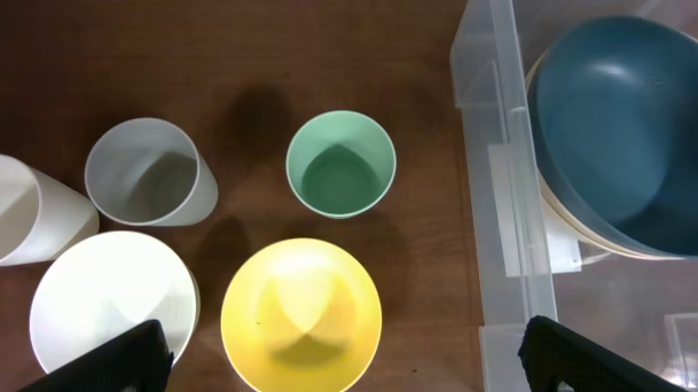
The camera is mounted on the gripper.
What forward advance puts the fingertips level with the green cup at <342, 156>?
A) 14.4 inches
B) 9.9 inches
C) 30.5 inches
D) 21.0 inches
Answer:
B
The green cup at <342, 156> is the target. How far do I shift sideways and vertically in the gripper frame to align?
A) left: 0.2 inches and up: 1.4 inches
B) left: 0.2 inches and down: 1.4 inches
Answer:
B
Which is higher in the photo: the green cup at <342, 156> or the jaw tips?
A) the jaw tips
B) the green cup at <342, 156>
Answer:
B
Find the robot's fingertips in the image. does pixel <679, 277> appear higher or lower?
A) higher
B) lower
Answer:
A
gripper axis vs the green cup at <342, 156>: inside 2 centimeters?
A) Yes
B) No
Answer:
B
